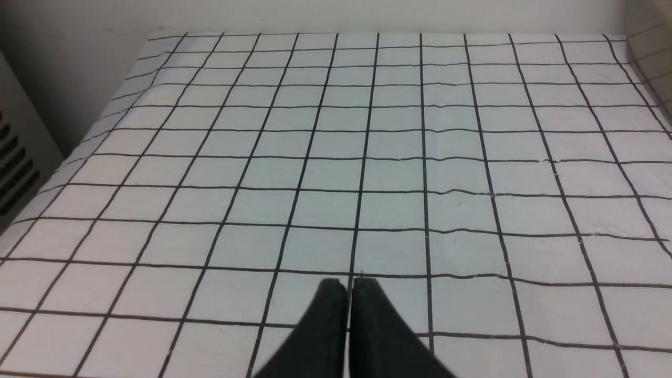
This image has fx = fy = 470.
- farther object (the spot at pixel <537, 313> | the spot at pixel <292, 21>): The spot at pixel <292, 21>
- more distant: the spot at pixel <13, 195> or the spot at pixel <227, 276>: The spot at pixel <13, 195>
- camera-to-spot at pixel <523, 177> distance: 33 cm
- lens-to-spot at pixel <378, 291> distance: 11 cm
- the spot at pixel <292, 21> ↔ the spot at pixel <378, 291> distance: 46 cm
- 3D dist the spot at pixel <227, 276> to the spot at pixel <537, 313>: 17 cm
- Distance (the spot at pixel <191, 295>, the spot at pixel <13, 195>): 43 cm
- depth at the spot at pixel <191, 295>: 27 cm
